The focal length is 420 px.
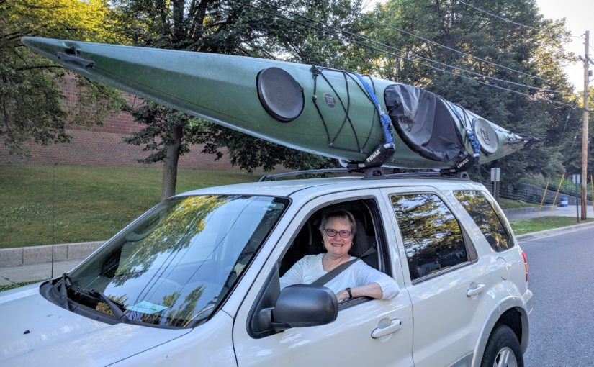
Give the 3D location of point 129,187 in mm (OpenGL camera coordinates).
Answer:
(-7025, -166, -17672)

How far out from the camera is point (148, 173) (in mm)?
22828

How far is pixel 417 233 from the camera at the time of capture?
2.60 metres

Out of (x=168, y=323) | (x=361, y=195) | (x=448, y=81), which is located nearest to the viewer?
(x=168, y=323)

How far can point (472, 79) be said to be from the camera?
20719 mm

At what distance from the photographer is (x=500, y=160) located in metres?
22.9

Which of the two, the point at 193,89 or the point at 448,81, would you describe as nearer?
the point at 193,89

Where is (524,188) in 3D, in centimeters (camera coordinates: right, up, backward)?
(1951, -46, -3619)

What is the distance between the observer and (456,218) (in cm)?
295

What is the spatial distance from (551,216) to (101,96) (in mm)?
23916

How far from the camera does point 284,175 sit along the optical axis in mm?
3854

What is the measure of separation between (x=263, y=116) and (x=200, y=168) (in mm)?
26718

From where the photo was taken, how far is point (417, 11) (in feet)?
81.8

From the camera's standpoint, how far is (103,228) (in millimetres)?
11203

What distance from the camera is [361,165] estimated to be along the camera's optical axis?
3783 millimetres

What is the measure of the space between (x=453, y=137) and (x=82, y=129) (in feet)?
78.2

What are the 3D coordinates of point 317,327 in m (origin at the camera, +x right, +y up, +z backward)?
(0.09, -0.64, -1.86)

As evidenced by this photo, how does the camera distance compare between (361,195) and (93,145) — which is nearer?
(361,195)

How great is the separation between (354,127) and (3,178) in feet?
58.6

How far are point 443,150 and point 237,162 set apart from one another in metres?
10.3

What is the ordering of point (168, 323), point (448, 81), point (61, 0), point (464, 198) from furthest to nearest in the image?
point (448, 81), point (61, 0), point (464, 198), point (168, 323)

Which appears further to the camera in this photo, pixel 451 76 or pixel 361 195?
pixel 451 76

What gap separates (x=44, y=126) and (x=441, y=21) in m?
20.6
